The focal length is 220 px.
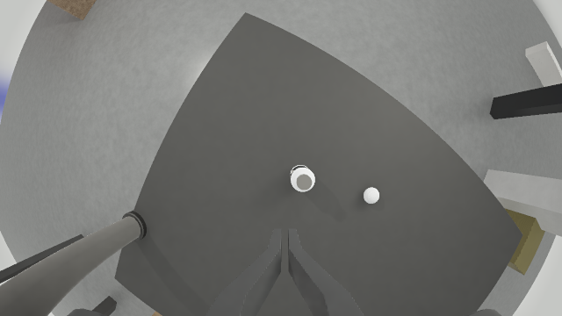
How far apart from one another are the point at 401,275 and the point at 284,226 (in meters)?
0.404

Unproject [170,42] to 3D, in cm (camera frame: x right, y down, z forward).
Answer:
(-77.9, -81.6, 124.8)

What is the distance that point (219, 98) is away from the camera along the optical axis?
51.0cm

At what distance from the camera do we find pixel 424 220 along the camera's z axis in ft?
1.685

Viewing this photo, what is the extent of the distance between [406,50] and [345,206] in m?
1.327

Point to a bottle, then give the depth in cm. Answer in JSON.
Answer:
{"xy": [302, 178], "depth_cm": 40.9}

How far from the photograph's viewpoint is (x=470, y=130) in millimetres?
1229

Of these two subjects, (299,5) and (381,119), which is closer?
(381,119)

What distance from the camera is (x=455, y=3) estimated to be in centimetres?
116.5

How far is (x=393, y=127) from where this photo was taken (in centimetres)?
50.3

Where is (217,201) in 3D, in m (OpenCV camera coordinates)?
(-0.160, 0.109, 0.523)

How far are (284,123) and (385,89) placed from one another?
1047 mm

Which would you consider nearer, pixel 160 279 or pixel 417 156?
pixel 417 156

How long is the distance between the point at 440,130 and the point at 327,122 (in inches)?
49.31

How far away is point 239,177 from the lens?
0.518 meters

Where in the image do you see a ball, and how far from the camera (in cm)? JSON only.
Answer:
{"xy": [371, 195], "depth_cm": 47.6}

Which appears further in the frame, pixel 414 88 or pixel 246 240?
pixel 414 88

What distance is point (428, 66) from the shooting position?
121.5 cm

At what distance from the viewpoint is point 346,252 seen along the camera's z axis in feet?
1.714
